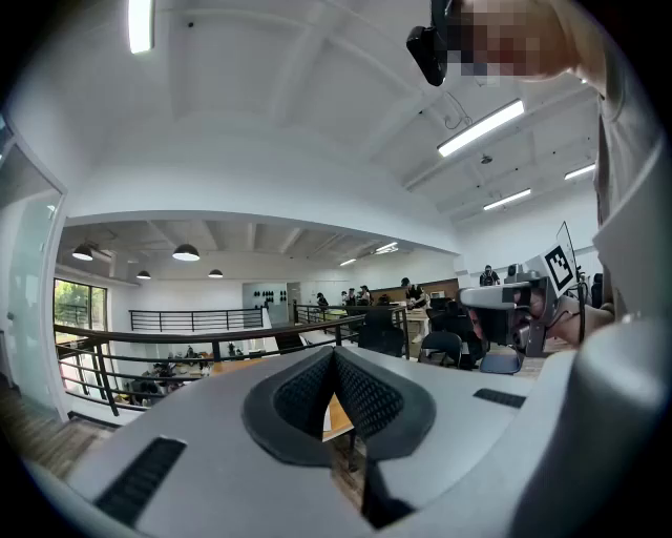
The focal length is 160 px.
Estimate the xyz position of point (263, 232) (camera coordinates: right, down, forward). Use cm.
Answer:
(-239.6, -124.5, 504.5)

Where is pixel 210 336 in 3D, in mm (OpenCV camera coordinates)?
(-1054, 578, 1095)

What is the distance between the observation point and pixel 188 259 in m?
2.315

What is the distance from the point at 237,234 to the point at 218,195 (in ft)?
13.478

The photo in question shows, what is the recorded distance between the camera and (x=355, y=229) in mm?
2075

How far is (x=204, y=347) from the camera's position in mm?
4540

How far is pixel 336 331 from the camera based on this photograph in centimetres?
173.1

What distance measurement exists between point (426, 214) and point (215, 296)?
24.101 feet

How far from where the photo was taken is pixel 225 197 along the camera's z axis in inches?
51.73

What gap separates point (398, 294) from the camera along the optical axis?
18.461ft

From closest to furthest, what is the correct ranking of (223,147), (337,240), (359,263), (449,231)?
(223,147) < (449,231) < (337,240) < (359,263)

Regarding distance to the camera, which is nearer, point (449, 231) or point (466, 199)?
point (466, 199)

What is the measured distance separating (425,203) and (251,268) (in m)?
6.256

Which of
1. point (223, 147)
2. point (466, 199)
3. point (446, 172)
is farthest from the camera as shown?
point (466, 199)

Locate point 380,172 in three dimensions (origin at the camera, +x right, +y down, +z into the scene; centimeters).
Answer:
(91.3, -187.9, 273.5)

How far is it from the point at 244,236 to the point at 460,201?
6797 mm

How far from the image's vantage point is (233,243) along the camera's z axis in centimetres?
521.0

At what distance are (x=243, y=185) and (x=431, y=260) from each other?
5728 millimetres

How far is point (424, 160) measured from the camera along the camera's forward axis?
97.03 inches

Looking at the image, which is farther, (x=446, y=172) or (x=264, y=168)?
(x=446, y=172)

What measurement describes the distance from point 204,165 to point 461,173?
4445 mm

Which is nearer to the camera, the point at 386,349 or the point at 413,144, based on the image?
the point at 386,349

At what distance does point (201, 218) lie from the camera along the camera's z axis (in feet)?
4.204
